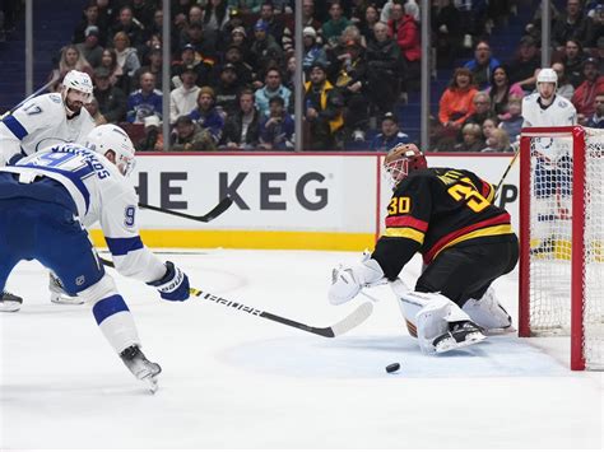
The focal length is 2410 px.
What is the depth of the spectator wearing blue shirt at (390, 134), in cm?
1608.8
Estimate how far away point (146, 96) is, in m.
16.975
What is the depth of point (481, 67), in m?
16.219
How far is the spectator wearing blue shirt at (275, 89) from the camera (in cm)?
1665.5
